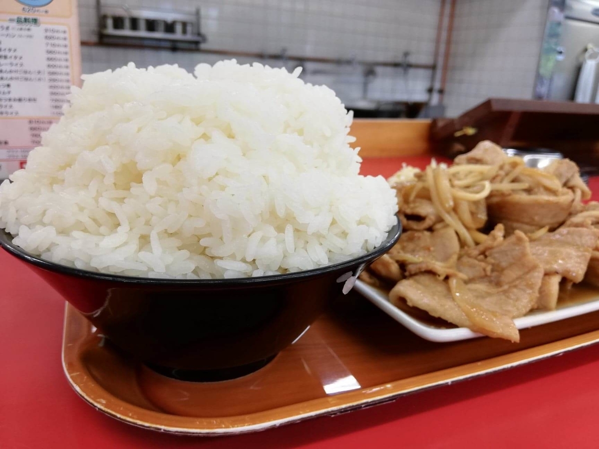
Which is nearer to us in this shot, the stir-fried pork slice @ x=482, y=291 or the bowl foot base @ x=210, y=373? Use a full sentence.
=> Looking at the stir-fried pork slice @ x=482, y=291 and the bowl foot base @ x=210, y=373, what sits nearer the lens is the bowl foot base.
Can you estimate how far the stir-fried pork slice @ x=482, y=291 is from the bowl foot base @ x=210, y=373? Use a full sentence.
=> distance from the bowl foot base @ x=210, y=373 to the stir-fried pork slice @ x=482, y=291 is roughly 5.8 inches
